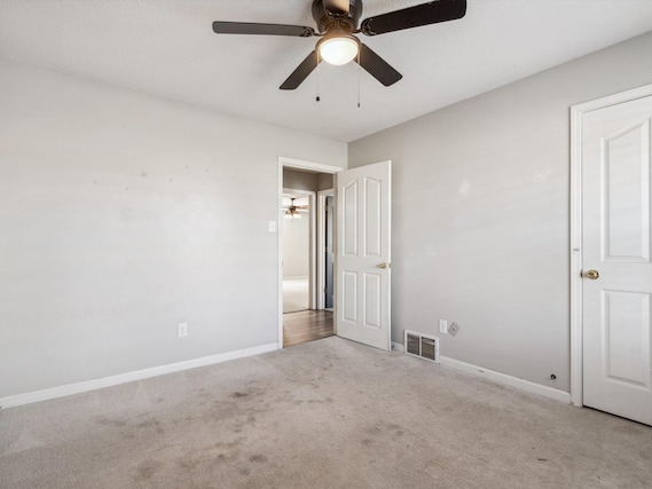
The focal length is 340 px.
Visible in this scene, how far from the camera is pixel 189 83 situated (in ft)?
9.30

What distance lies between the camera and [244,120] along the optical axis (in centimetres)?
362

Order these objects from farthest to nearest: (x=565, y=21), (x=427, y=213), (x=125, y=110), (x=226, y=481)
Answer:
1. (x=427, y=213)
2. (x=125, y=110)
3. (x=565, y=21)
4. (x=226, y=481)

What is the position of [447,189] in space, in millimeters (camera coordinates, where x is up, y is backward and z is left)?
(543, -3327, -1202)

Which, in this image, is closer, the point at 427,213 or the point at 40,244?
the point at 40,244

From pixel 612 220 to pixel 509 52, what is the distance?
138cm

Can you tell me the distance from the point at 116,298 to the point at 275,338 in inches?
64.5

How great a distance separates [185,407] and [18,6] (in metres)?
2.69

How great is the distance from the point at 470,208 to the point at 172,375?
313 cm

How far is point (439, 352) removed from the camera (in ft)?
11.0

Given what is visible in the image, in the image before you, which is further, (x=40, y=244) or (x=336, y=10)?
(x=40, y=244)

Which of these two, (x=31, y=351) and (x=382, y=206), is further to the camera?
(x=382, y=206)

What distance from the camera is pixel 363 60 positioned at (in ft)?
6.61

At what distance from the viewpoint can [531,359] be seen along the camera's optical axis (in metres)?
2.70

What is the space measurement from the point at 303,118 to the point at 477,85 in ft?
5.61

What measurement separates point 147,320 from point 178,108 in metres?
1.98

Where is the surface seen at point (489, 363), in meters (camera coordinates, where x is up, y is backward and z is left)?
(-1.05, -2.98, -1.45)

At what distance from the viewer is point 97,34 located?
220 centimetres

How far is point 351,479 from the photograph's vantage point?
1706 millimetres

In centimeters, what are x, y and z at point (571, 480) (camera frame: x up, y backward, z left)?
(-118, -168, -123)

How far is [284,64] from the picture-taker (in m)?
2.54

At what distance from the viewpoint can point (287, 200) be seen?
10.0 m

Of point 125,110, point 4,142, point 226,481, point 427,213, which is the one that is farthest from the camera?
point 427,213
